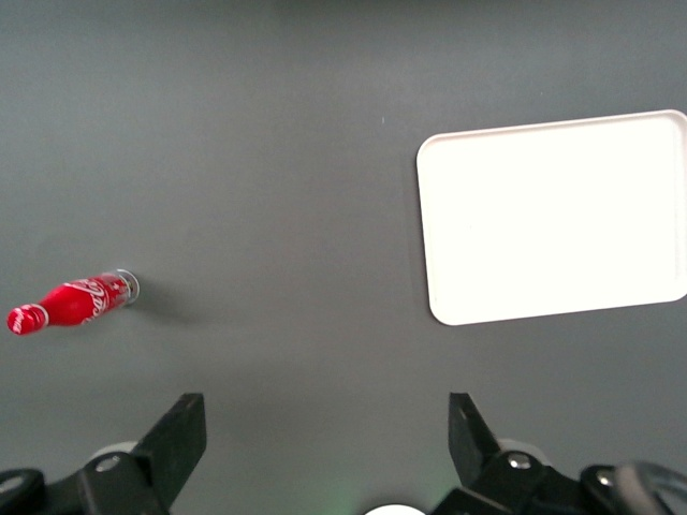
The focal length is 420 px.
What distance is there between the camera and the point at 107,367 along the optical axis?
1.989ft

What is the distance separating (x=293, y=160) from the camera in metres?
0.565

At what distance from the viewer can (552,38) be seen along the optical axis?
1.796 feet

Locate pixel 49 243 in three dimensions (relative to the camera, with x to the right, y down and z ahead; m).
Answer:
(-0.420, -0.021, 0.576)

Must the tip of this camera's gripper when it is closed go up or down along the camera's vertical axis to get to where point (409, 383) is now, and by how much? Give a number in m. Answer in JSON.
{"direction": "down", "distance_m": 0.133}

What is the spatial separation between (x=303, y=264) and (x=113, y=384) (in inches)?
13.31

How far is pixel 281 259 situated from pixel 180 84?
272 mm

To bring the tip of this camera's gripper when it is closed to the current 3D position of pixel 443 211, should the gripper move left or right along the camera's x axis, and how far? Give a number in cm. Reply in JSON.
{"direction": "right", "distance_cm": 14.4}

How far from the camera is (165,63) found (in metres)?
0.549

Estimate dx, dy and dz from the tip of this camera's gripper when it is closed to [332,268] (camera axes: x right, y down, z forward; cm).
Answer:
(-1.3, -3.8, 43.3)

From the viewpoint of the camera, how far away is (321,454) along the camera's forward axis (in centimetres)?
63.1

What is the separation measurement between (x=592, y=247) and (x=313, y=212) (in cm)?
40.2

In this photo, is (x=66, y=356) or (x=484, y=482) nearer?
(x=484, y=482)

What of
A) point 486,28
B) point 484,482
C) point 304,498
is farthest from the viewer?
point 304,498

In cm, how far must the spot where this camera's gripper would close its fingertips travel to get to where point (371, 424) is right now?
51.1

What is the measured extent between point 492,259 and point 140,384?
0.550m

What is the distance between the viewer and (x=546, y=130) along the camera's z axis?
56.6 cm

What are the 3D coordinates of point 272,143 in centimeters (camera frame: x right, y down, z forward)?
(-10.3, -15.6, 56.1)

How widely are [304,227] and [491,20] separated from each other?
372mm

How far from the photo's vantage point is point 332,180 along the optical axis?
569 millimetres

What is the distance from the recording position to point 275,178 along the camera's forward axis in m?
0.569

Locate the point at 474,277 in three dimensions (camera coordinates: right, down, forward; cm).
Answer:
(18.3, 2.8, 59.9)

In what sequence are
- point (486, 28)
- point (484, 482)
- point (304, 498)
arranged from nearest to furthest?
point (484, 482)
point (486, 28)
point (304, 498)

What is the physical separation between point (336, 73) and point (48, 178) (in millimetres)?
419

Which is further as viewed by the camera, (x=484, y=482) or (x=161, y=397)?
(x=161, y=397)

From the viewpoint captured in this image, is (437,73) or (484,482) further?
(437,73)

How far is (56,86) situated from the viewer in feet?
1.808
